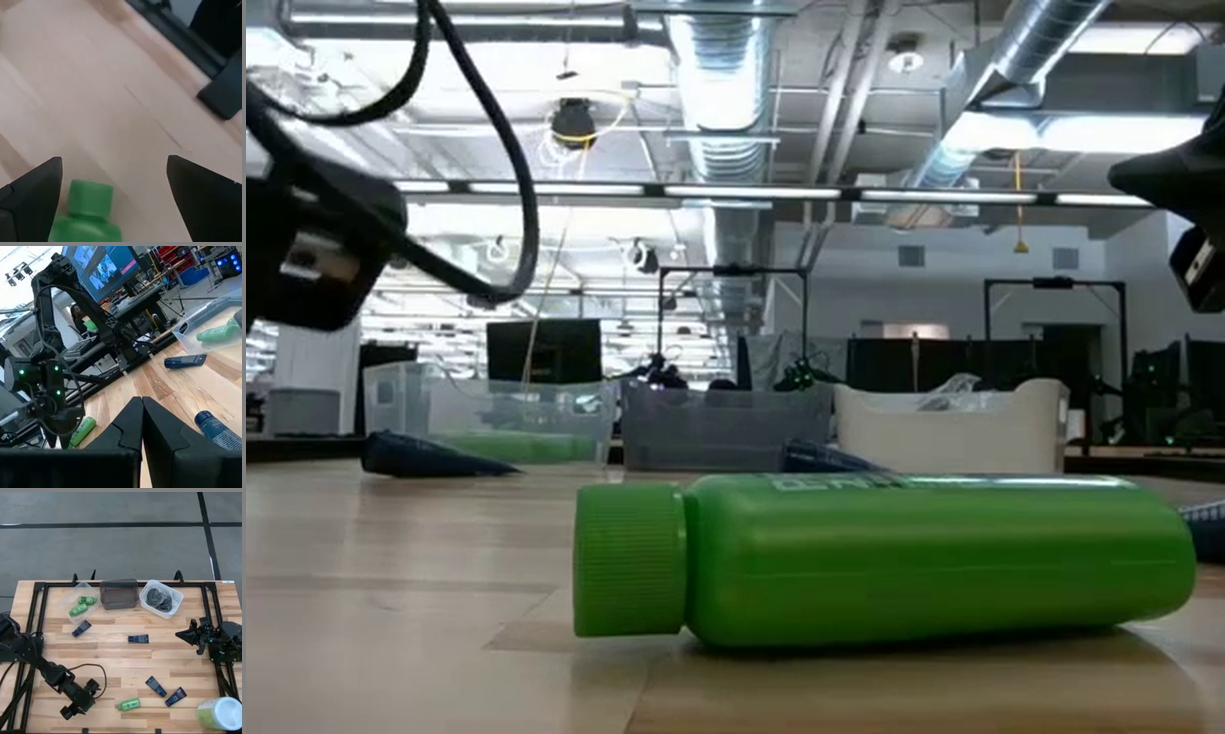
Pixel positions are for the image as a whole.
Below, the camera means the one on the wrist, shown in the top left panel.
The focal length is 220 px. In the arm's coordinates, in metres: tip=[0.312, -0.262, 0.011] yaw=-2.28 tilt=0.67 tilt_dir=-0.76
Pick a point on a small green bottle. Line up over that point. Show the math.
Small green bottle: pixel (86, 218)
Going straight down, the gripper lands at: (112, 167)
Gap right in the image ≈ -0.016 m
Gap up in the image ≈ -0.028 m
Image right, in the arm's axes = (cos(yaw), sin(yaw)) = (cos(-2.28), sin(-2.28)) = (-0.651, -0.759)
Image up, in the arm's axes = (-sin(yaw), cos(yaw)) = (0.759, -0.651)
Move = gap right × image right + gap up × image up = -0.016 × (-0.651, -0.759) + (-0.028) × (0.759, -0.651) = (-0.011, 0.030) m
New position = tip + move = (0.312, -0.262) + (-0.011, 0.030) = (0.301, -0.232) m
Length of the move = √((-0.011)² + 0.030²) = 0.032 m
Already lined up (within 0.02 m)? 0.032 ≥ 0.02, so no
